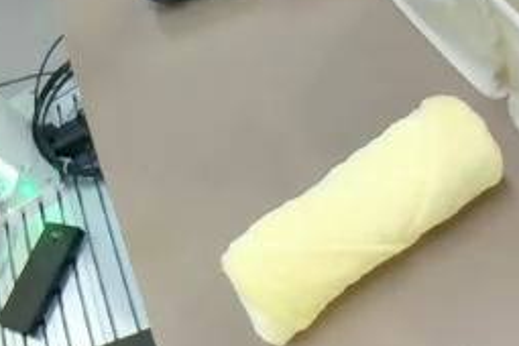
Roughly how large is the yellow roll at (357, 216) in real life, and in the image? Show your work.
Physical size ≈ 21.8 cm
Edge pixels: (243, 304), (483, 121)
Size in the image = √((483 − 243)² + (304 − 121)²) = 302 px
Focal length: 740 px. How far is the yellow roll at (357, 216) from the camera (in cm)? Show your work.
Distance from the camera = focal length × physical size / size in the image = 740 × 21.8 / 302 = 53.4 cm
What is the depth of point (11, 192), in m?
1.006
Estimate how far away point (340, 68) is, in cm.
70.1
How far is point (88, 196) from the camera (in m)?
0.961
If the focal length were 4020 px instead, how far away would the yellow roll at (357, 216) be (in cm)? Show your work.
Distance from the camera = focal length × physical size / size in the image = 4020 × 21.8 / 302 = 290.2 cm
